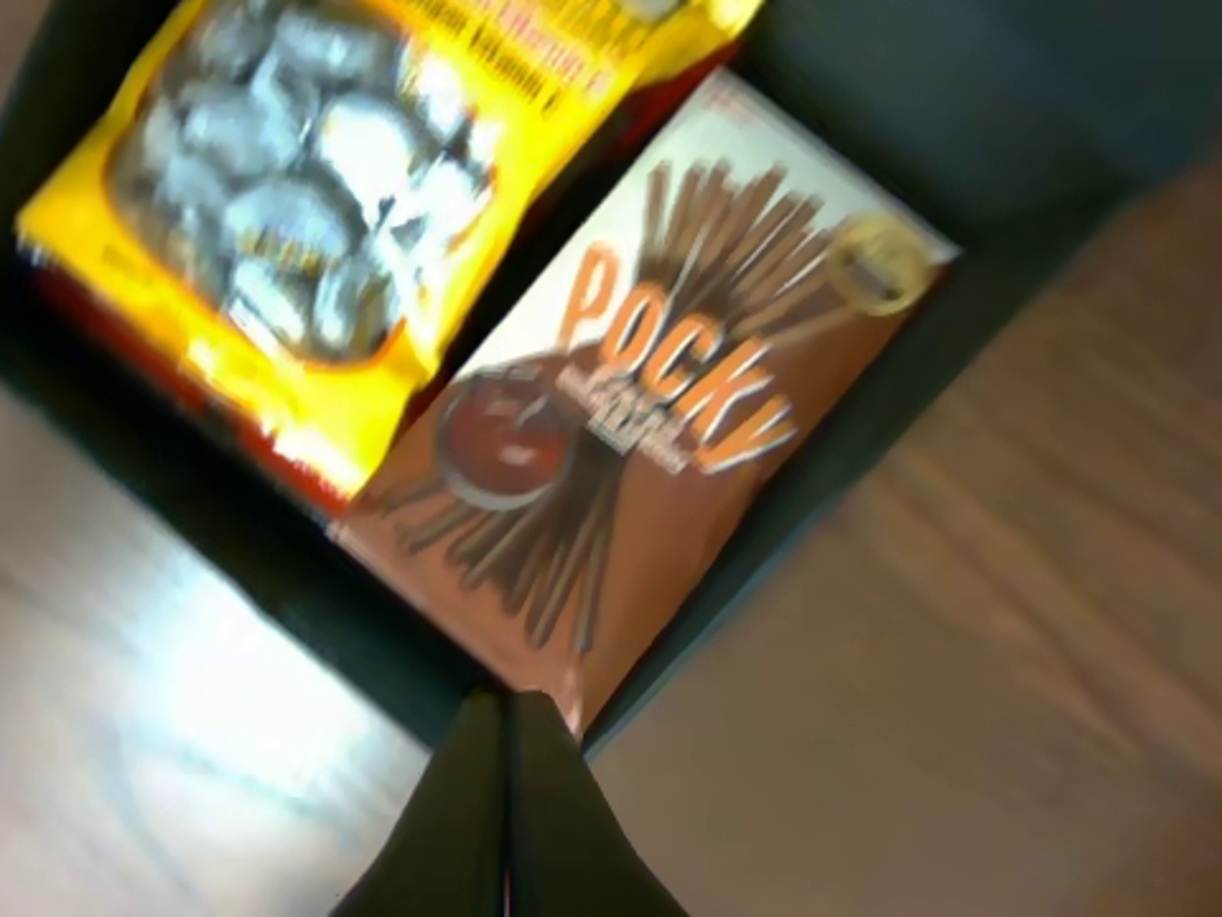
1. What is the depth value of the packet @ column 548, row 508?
20.7 centimeters
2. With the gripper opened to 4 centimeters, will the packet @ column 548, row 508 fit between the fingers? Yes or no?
No
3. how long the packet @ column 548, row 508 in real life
15.0 centimeters
